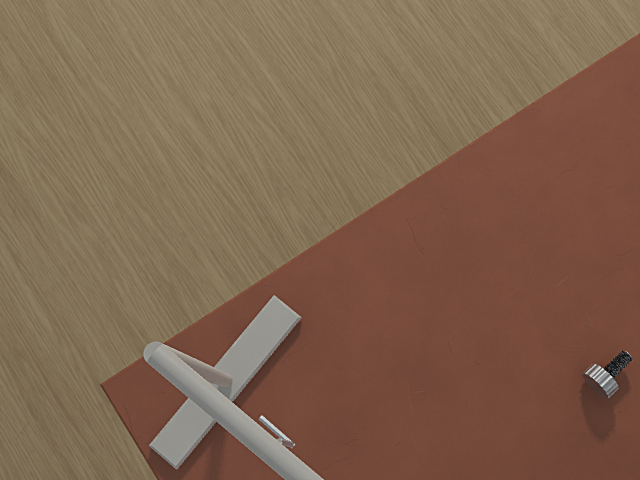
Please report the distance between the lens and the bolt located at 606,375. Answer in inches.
Roughly 27.3 inches
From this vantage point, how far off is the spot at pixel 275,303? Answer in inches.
Roughly 28.4 inches
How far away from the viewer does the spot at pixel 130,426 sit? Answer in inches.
Roughly 28.1 inches
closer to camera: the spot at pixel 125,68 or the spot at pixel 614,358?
The spot at pixel 614,358
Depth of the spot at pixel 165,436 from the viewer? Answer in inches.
Roughly 27.5 inches
